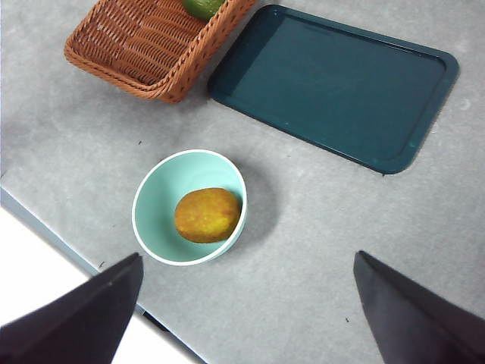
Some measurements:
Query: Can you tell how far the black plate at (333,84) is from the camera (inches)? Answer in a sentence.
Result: The distance from the camera to the black plate at (333,84) is 16.2 inches.
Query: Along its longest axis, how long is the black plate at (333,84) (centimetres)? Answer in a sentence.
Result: Along its longest axis, the black plate at (333,84) measures 27.2 centimetres.
